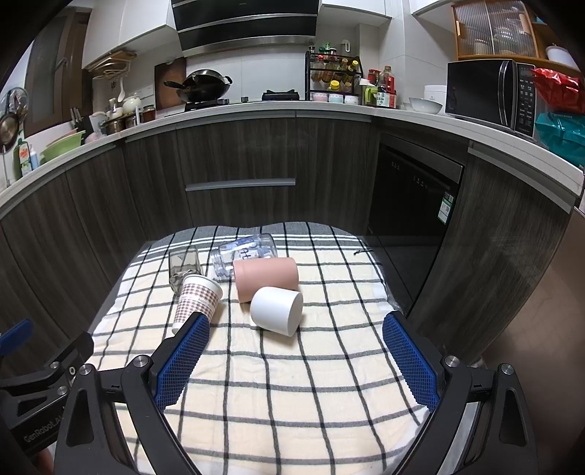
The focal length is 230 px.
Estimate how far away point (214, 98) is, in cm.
102.6
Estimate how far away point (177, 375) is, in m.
0.07
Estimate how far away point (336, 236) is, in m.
0.55
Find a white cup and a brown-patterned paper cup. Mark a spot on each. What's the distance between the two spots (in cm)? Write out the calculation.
White cup: pixel (275, 309), depth ~ 30.0 cm
Brown-patterned paper cup: pixel (202, 294), depth ~ 31.8 cm
Gap across the image ~ 11.5 cm
Depth gap = 31.8 - 30.0 = 1.8 cm
Straight-line distance = sqrt(gap across the image**2 + depth gap**2) = sqrt(11.5**2 + 1.8**2) = 11.6 cm
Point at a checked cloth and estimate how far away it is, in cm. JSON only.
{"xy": [320, 401], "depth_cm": 24.1}
